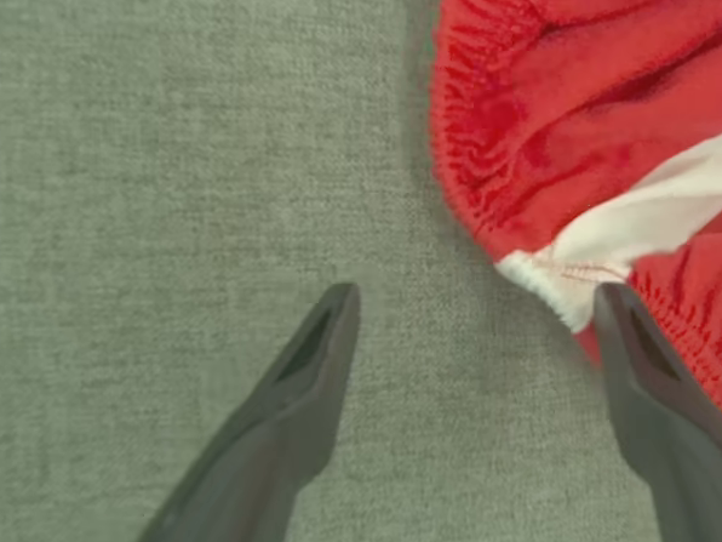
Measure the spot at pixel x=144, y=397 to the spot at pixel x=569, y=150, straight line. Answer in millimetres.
86 mm
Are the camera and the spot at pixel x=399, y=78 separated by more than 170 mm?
no
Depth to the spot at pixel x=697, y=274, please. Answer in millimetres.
107 mm
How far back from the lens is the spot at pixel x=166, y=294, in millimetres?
110 mm
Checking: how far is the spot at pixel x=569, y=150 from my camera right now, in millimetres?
103 mm
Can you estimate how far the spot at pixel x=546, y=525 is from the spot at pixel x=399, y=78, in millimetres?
95 mm
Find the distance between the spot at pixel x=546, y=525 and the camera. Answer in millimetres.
120 mm
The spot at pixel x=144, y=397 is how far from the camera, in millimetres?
110 mm
